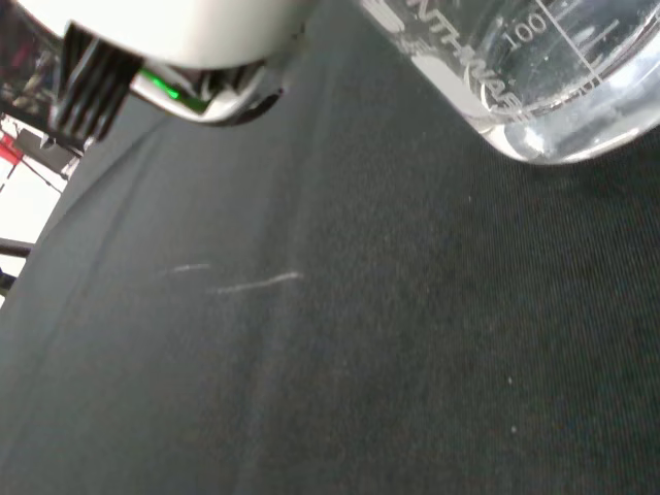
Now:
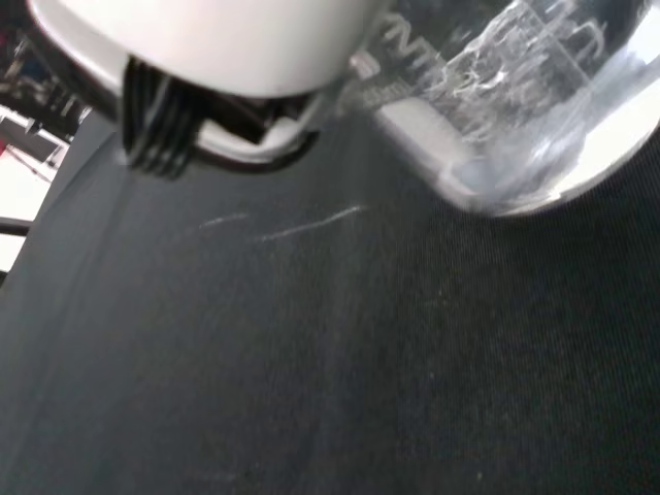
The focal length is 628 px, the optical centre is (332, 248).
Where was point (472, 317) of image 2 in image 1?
[365, 389]
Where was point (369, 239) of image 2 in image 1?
[300, 305]
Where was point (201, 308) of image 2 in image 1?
[162, 353]
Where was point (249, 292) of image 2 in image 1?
[201, 342]
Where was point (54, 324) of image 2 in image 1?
[41, 351]
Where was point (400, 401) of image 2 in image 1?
[302, 461]
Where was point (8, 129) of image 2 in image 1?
[24, 140]
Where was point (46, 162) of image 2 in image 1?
[61, 174]
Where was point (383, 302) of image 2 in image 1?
[302, 366]
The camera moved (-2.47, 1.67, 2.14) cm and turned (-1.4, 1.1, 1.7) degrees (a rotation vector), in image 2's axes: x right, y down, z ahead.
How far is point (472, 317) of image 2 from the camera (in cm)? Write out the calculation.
Match in image 1: (365, 389)
Lens distortion: small
With the camera's turn undone = (365, 389) rotated by (1.4, -1.1, -1.7) degrees = (357, 372)
Disparity in x = 357 - 472 = -115 px
Pixels from centre = 357 - 332 = 25 px
Depth = (focal length * move right - pixels from centre * move ahead) / disparity = (628 * (-2.47) - 25 * 2.14) / (-115) = (-1551.16 - 53.5) / (-115) = -1604.66 / (-115) = 14.0 cm
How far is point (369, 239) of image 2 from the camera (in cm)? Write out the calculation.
Match in image 1: (300, 305)
Lens distortion: small
With the camera's turn undone = (300, 305) rotated by (1.4, -1.1, -1.7) degrees = (289, 291)
Disparity in x = 289 - 369 = -80 px
Pixels from centre = 289 - 332 = -43 px
Depth = (focal length * move right - pixels from centre * move ahead) / disparity = (628 * (-2.47) - (-43) * 2.14) / (-80) = (-1551.16 - (-92.02)) / (-80) = -1459.14 / (-80) = 18.2 cm
